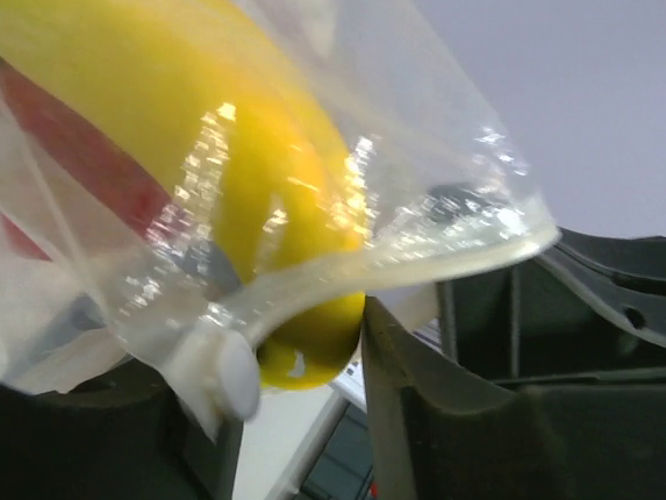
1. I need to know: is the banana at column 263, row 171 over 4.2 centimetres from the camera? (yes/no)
Yes
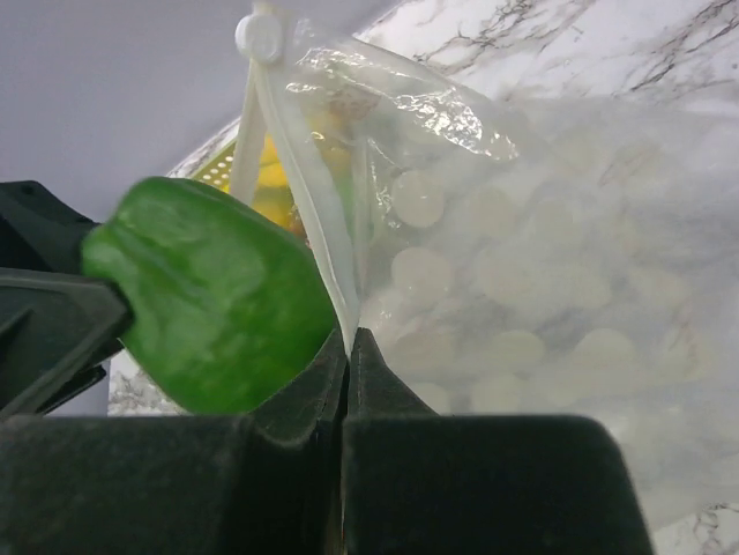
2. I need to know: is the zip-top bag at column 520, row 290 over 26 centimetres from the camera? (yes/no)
Yes
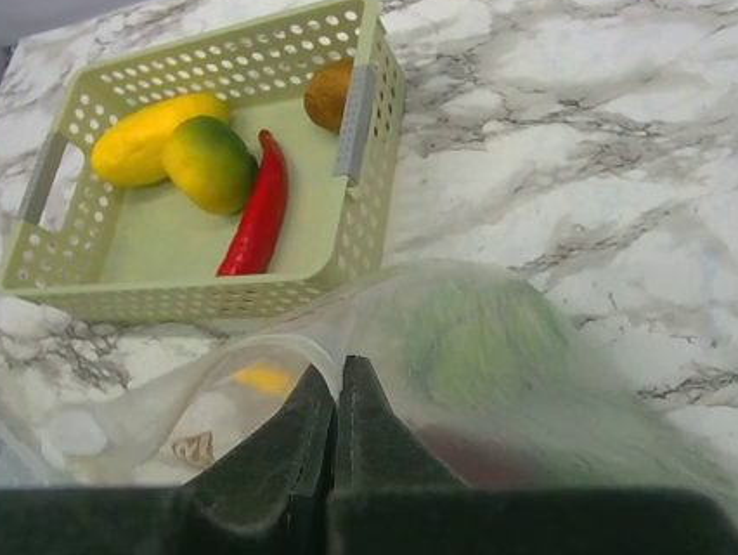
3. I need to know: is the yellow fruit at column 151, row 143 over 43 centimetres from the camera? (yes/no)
Yes
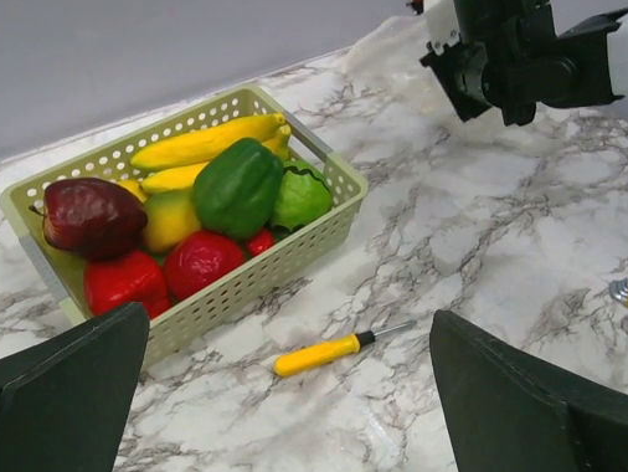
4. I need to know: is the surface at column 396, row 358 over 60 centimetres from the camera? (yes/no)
No
